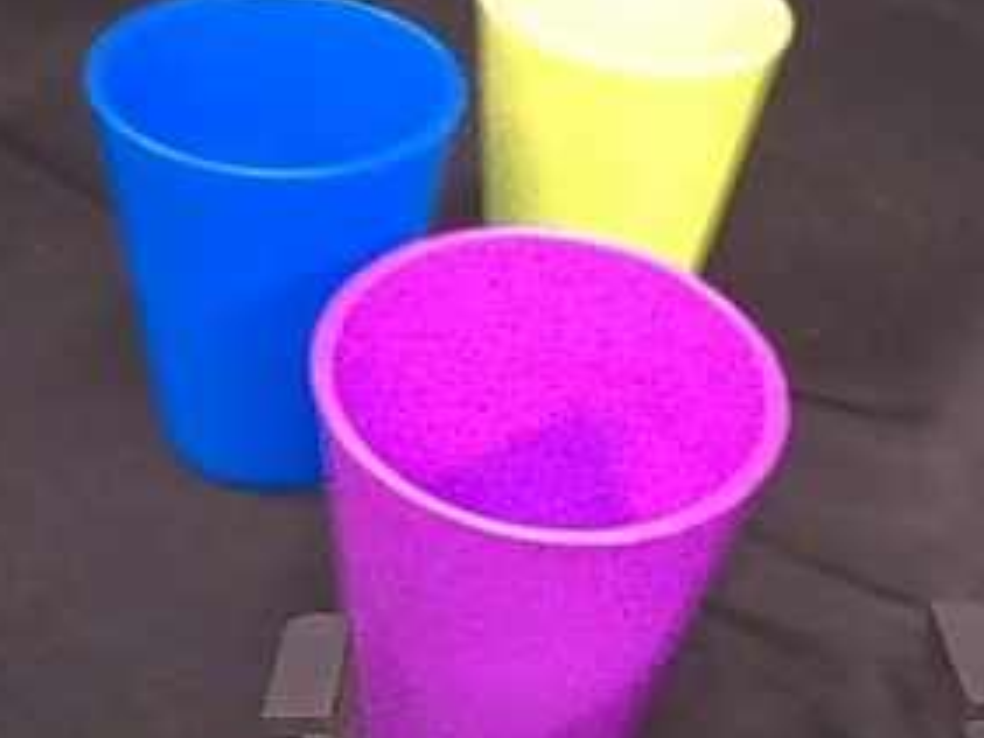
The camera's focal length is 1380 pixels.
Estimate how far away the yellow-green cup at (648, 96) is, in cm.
27.6
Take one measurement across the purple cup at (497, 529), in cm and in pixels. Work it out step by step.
Real size ≈ 5.7 cm
Edge pixels: (339, 551), (752, 495)
Apparent size = √((752 - 339)² + (551 - 495)²) = 417 px
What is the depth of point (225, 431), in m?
0.258
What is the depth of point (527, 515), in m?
0.244
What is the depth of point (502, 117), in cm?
28.0
